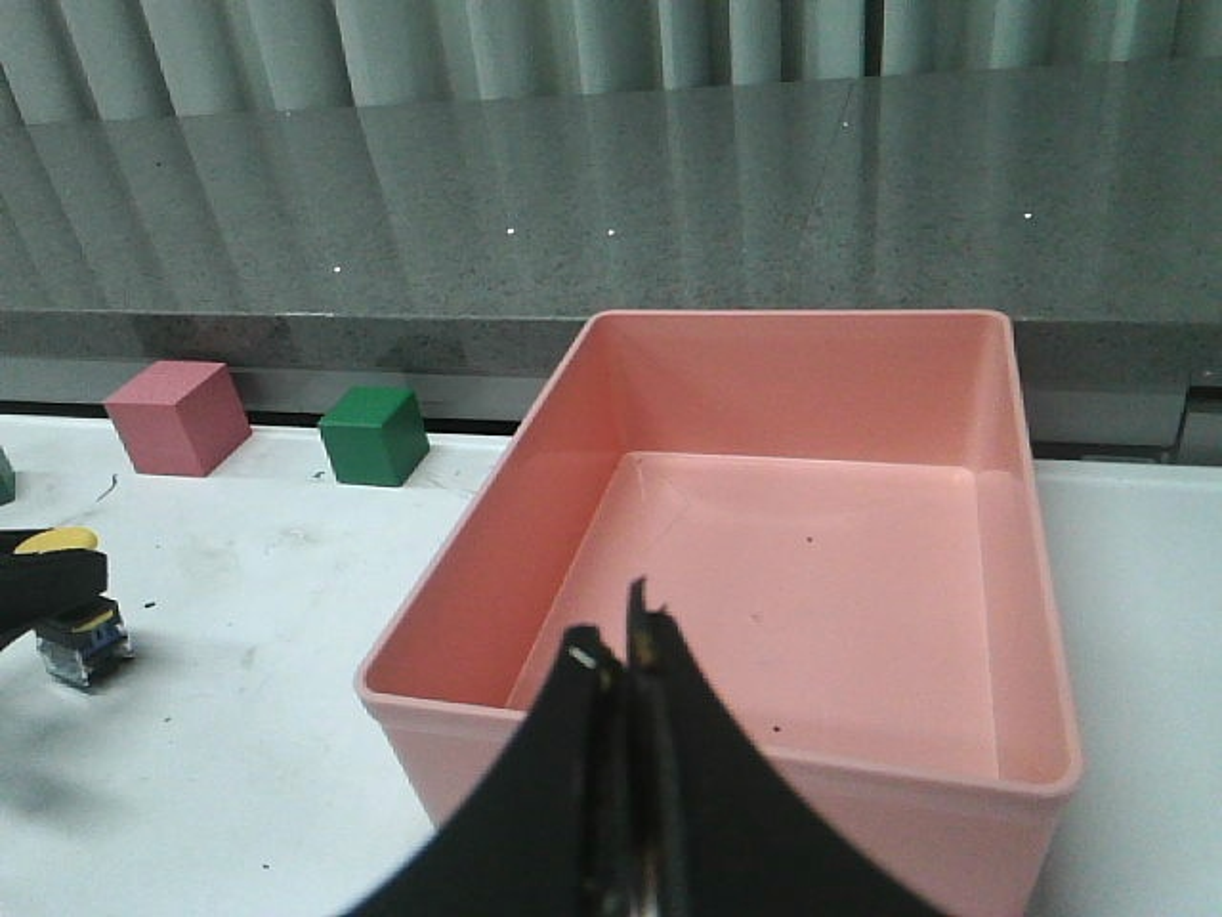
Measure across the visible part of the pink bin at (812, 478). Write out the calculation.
Actual span: about 24.1 cm
Edges: (463, 521), (1059, 628)
Span in pixels = sqrt((1059 - 463)^2 + (628 - 521)^2) = 606 px
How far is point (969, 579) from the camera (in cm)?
48.8
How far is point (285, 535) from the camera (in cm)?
60.2
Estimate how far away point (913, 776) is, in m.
0.282
